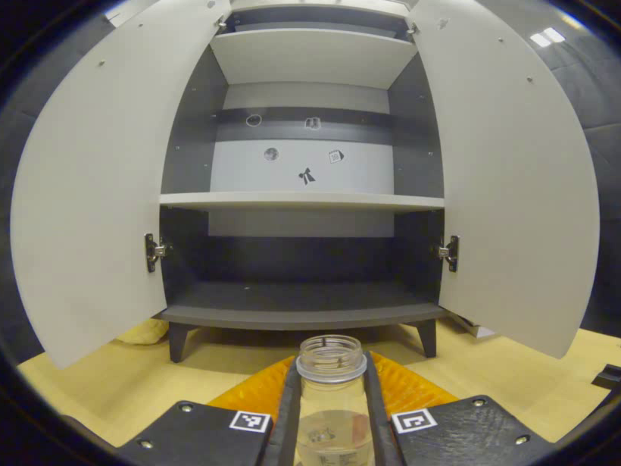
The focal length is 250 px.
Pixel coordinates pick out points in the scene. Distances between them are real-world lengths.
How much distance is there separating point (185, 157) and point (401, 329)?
0.684 m

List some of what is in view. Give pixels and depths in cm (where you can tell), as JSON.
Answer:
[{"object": "clear glass bottle", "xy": [332, 420]}, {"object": "cabinet", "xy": [301, 200], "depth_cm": 33.7}]

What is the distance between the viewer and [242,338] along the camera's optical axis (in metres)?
0.504

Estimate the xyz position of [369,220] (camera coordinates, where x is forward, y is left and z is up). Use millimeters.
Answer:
(623, -154, 39)

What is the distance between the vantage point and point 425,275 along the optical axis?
0.436 m

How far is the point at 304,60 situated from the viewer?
0.505m

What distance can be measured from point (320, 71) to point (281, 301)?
701 millimetres

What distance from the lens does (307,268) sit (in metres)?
0.621

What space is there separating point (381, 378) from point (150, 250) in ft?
1.181

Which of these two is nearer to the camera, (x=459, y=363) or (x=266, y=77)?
(x=459, y=363)

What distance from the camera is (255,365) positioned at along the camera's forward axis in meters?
0.400

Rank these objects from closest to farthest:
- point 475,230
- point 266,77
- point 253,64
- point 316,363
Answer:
point 316,363
point 475,230
point 253,64
point 266,77

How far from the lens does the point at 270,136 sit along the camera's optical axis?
2.075 feet

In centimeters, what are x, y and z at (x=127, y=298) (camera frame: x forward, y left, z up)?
(25.1, 25.3, -10.0)

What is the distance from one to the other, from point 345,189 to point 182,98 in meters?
0.486

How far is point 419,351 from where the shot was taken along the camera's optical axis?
43.0 cm

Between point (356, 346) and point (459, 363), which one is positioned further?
point (459, 363)

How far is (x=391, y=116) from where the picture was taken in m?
0.624
